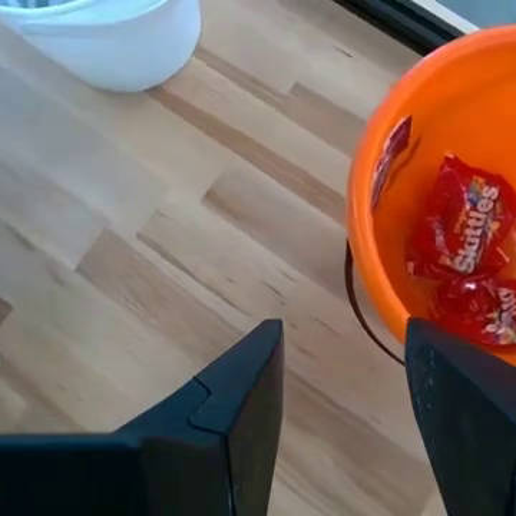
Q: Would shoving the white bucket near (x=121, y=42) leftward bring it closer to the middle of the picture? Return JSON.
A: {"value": "no"}
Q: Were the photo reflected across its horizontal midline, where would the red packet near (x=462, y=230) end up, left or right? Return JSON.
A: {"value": "right"}
